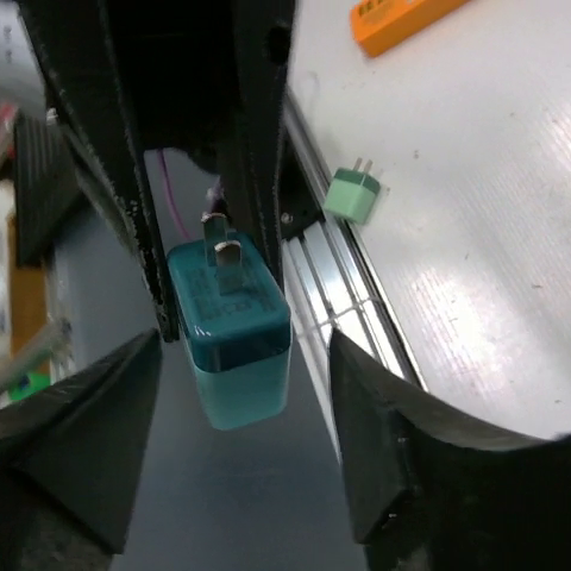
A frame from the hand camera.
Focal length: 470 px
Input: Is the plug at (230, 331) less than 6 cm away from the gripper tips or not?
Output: Yes.
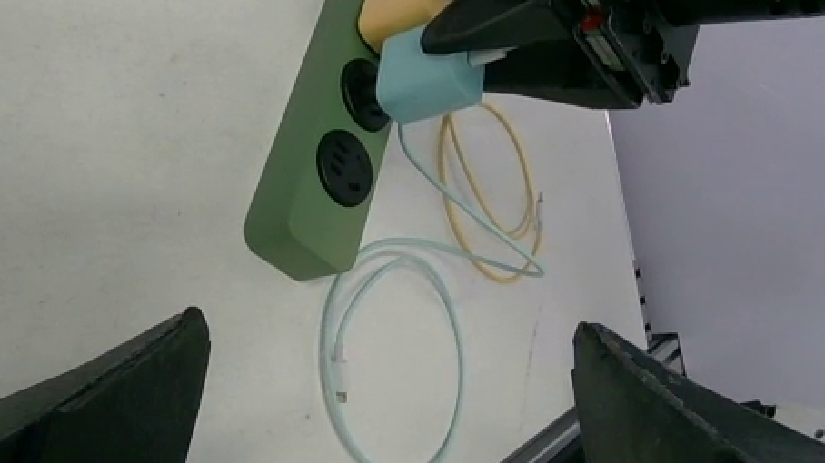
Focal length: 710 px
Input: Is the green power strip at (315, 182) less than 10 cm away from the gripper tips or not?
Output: No.
